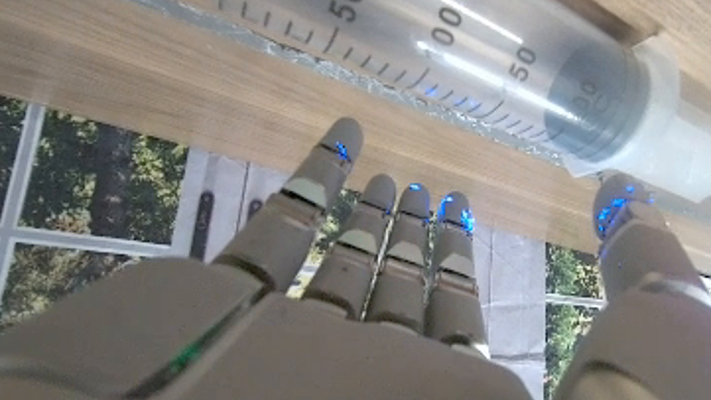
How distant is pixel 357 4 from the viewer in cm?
12.8

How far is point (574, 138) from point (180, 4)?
196 mm

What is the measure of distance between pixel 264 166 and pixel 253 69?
224mm

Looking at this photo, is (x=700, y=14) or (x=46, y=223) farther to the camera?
(x=46, y=223)

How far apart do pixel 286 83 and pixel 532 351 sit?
0.489 meters

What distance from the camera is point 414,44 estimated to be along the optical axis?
0.135 metres

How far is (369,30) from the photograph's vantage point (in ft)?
0.436

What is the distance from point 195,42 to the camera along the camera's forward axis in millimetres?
278

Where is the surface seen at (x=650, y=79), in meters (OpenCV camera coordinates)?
(0.116, -0.045, 0.155)

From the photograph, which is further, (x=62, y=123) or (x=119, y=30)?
(x=62, y=123)

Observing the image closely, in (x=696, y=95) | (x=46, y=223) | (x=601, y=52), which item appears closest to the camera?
(x=601, y=52)

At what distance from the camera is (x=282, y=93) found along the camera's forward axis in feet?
1.042

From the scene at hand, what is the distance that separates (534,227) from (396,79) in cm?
46.0

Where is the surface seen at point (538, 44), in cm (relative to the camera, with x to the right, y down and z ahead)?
(6.1, -4.8, 14.0)

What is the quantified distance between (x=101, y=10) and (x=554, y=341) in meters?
0.604

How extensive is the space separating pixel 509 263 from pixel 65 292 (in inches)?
19.11

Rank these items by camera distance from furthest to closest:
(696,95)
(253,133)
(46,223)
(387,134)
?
(46,223)
(253,133)
(387,134)
(696,95)

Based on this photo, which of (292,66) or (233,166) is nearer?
(292,66)

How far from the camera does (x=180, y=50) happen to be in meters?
0.293

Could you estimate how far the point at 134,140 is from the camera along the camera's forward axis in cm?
48.4

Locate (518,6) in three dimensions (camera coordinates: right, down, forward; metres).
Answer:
(0.053, -0.058, 0.137)

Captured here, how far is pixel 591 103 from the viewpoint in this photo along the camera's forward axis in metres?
0.150

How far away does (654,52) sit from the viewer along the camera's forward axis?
16.4 centimetres
